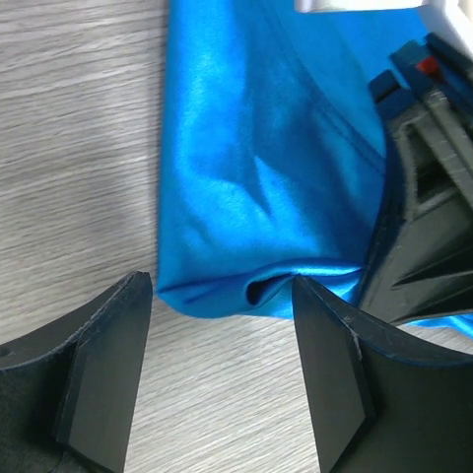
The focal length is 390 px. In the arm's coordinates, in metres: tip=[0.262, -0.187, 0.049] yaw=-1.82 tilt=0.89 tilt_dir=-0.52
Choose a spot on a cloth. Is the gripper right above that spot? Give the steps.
Cloth: at (273, 152)
Going straight down, the gripper lands at: (199, 275)
Offset right in the image ≈ 0.037 m
Offset up in the image ≈ 0.059 m
Image right, in the arm's axes = (cos(yaw), sin(yaw)) = (cos(-1.82), sin(-1.82)) = (-0.247, -0.969)
Image up, in the arm's axes = (-sin(yaw), cos(yaw)) = (0.969, -0.247)
Move = offset right · image right + offset up · image up = 0.037 · (-0.247, -0.969) + 0.059 · (0.969, -0.247) = (0.048, -0.050) m
Goal = tip + move = (0.262, -0.187) + (0.048, -0.050) = (0.310, -0.237) m
Distance to move = √(0.048² + (-0.050)²) = 0.069 m
Lined up (within 0.02 m)? 0.069 ≥ 0.02, so no
